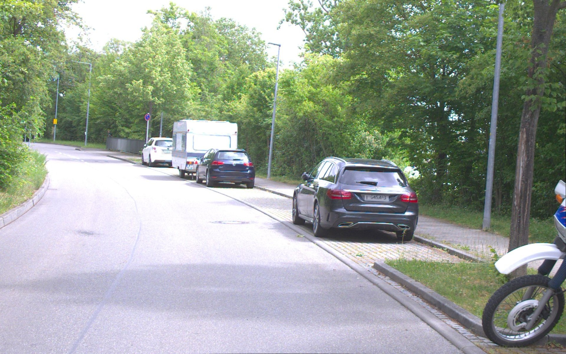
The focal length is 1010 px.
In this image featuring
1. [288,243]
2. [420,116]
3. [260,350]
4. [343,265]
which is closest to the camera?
[260,350]

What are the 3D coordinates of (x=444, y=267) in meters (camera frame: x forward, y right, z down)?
(13.42, 2.17, 1.24)

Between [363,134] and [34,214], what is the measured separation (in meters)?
16.3

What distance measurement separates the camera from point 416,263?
1354 cm

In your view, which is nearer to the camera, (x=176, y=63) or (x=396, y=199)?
(x=396, y=199)

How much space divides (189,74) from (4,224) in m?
43.4

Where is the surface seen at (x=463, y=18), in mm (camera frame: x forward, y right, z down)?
(24643, 4445, -3745)

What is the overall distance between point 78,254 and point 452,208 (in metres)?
14.5

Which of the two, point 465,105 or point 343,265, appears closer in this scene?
point 343,265

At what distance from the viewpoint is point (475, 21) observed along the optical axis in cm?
2462

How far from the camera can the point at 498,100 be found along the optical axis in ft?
76.0

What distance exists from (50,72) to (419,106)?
10.3 m

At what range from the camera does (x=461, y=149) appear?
86.7ft

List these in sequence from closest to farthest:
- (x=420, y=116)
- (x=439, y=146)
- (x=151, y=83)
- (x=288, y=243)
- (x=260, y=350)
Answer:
(x=260, y=350) → (x=288, y=243) → (x=420, y=116) → (x=439, y=146) → (x=151, y=83)

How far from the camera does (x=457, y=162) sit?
2655 cm

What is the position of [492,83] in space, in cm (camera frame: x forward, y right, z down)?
(2240, 468, -197)

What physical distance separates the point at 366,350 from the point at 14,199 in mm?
15828

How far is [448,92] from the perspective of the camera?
25542mm

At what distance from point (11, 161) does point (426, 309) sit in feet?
55.1

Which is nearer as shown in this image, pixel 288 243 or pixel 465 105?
pixel 288 243

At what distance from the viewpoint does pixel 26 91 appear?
25710 mm

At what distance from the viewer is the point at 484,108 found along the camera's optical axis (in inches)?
1002

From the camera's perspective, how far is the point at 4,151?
2486cm
